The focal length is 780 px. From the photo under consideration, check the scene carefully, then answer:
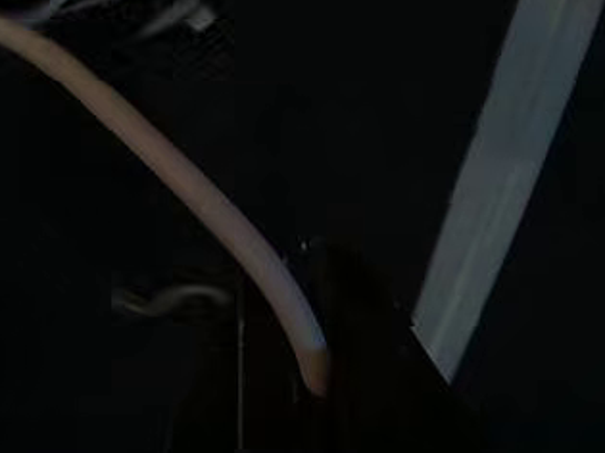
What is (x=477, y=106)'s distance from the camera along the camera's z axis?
2.129 feet

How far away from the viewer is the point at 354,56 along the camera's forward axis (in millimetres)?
627

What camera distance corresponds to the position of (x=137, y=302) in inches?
30.01

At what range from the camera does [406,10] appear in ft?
2.011

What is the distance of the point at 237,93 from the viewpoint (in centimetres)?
62.9

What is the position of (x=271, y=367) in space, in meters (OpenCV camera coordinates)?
(-0.003, 0.014, 0.077)

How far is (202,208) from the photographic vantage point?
97mm

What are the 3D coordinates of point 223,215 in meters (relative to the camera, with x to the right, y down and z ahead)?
(-0.010, -0.001, 0.094)

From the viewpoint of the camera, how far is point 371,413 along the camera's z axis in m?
0.074

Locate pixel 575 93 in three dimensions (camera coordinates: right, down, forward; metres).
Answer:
(0.219, -0.109, 0.644)

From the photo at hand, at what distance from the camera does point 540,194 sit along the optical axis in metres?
0.685

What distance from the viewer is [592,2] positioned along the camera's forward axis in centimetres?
61.2
